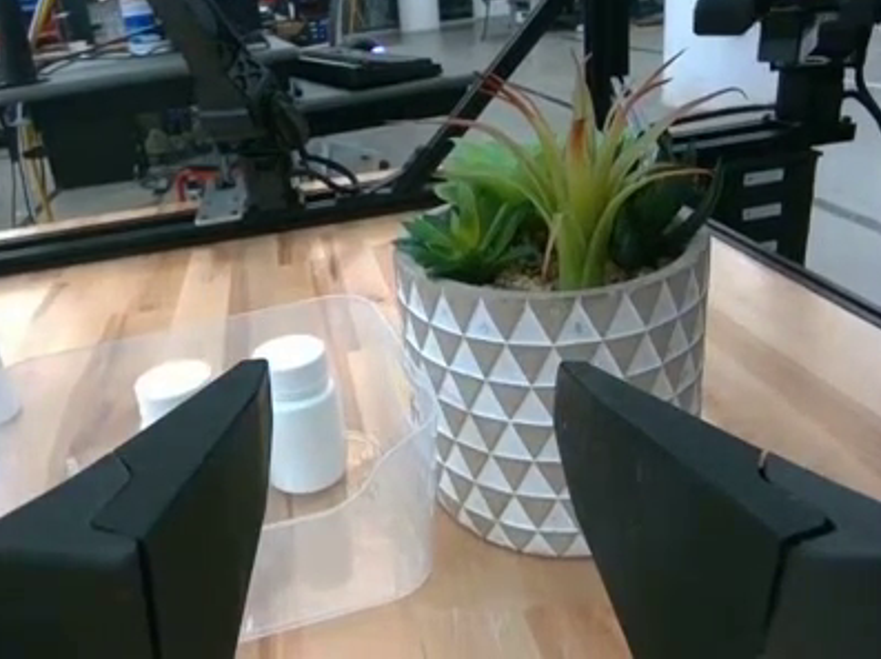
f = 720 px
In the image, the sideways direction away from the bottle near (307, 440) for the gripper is right.
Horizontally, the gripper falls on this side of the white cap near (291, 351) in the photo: right
